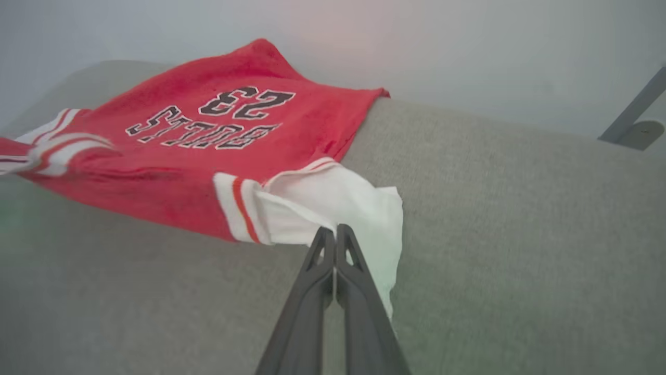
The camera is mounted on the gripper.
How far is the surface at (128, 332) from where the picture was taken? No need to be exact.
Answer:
~0.19 meters
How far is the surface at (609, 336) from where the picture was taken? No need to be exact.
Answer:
~0.16 meters
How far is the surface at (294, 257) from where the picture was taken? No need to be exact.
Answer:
~0.20 meters
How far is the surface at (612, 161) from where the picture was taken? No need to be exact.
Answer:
~0.24 meters
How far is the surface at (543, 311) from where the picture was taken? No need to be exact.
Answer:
~0.17 meters
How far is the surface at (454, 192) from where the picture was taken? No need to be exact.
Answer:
~0.23 meters
